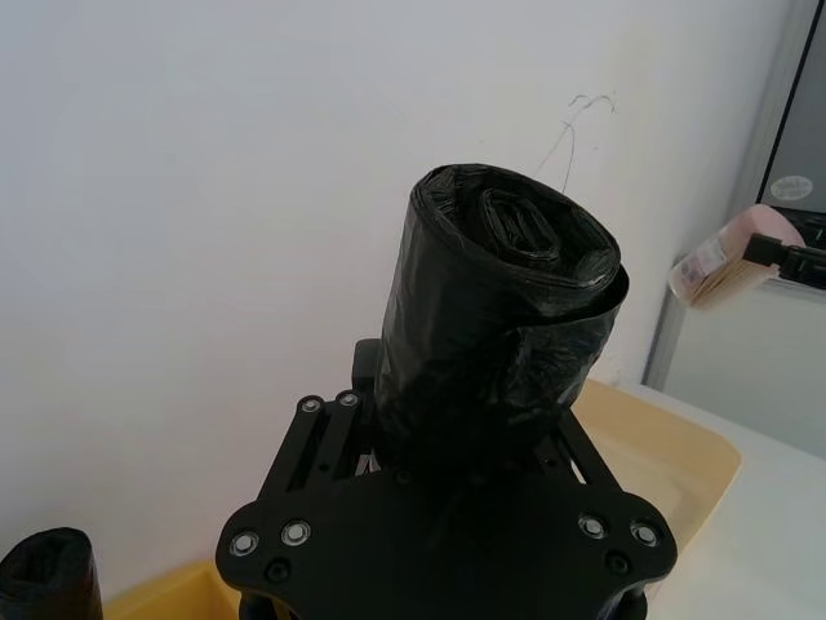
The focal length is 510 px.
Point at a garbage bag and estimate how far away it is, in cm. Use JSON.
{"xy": [509, 291], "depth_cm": 9.4}
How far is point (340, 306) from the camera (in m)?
0.41
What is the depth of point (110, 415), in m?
0.29
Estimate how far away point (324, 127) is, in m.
0.35
